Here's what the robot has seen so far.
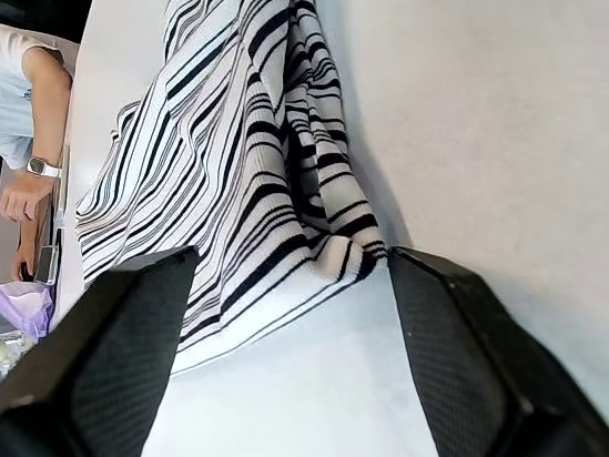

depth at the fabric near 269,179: 10.9 cm.
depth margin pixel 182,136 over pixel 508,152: 12.2 cm.
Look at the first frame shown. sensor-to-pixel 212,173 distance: 16.8 cm.
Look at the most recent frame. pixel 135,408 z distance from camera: 6.6 cm.
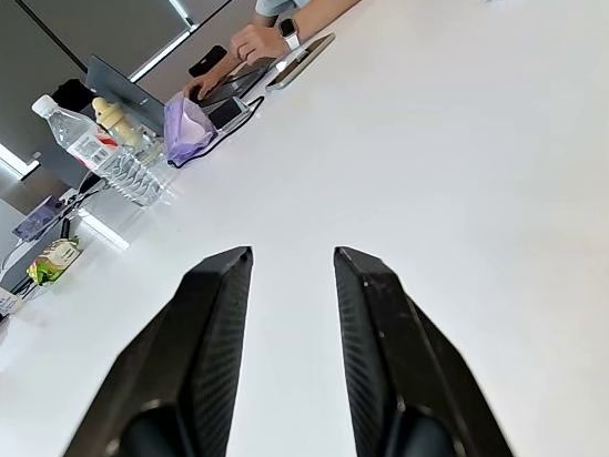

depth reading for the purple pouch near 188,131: 64.0 cm.
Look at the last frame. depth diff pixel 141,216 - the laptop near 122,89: -17.4 cm.
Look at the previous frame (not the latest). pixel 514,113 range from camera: 8.7 cm.
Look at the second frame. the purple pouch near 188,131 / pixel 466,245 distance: 58.3 cm.
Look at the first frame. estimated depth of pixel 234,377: 15.8 cm.
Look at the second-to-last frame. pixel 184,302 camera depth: 8.8 cm.
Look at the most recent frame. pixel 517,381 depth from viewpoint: 12.7 cm.
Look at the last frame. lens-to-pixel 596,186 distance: 16.6 cm.
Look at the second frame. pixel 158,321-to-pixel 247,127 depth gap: 54.3 cm.
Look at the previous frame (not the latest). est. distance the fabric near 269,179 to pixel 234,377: 10.2 cm.
